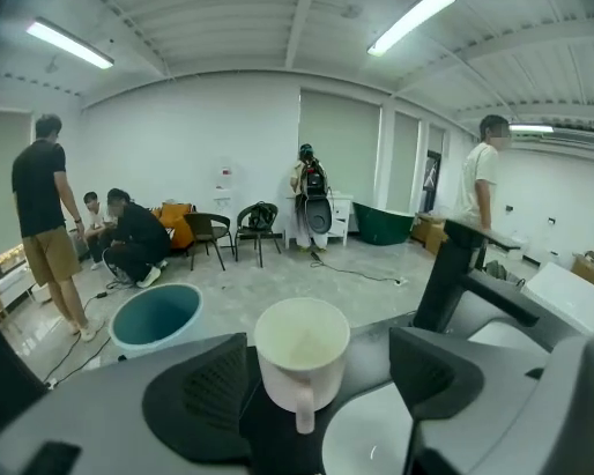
- What's the depth to the surface at (414, 120)? In m, please. Reply in plain English.
- 2.60 meters from the camera.
- How far is the surface at (414, 120) to the surface at (306, 249)? In m, please. Reply in plain English.
- Around 3.22 meters, point to point.
- If I'm looking through this camera, how far away is the surface at (260, 154)? In m, please. Reply in plain English.
- It's roughly 2.37 meters from the lens.
- The surface at (283, 113) or the surface at (411, 123), which one's closer? Reply in plain English.
- Pretty sure it's the surface at (283, 113).
- So is the surface at (172, 136) further from the camera than 1 meter, would you say? Yes or no?
- yes
- In this photo, does the surface at (221, 182) lie less than 1 meter from the point the shot was taken from? Yes or no?
- no
